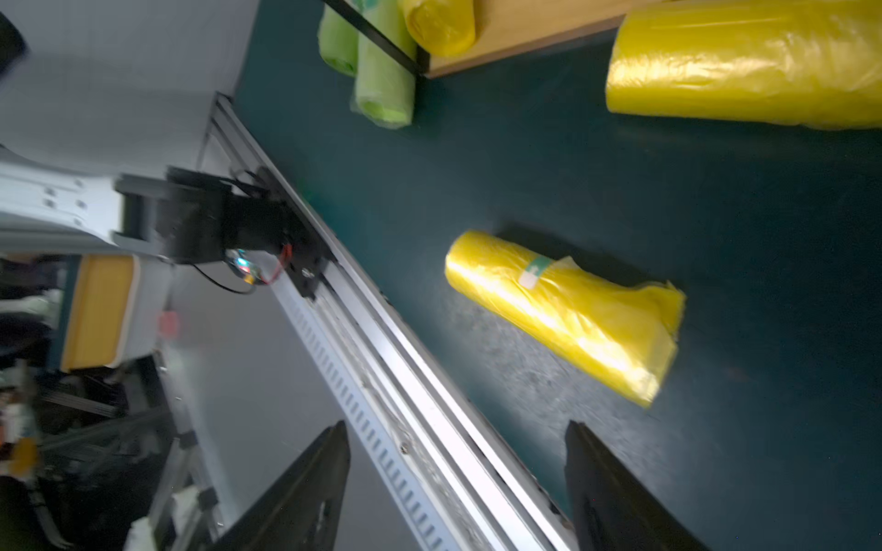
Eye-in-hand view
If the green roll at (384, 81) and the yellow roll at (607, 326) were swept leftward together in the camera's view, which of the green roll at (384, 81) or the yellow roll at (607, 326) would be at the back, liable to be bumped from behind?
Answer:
the yellow roll
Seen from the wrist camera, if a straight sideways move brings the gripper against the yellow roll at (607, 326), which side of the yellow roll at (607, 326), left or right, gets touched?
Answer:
left
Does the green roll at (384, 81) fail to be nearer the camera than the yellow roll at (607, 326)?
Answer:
yes
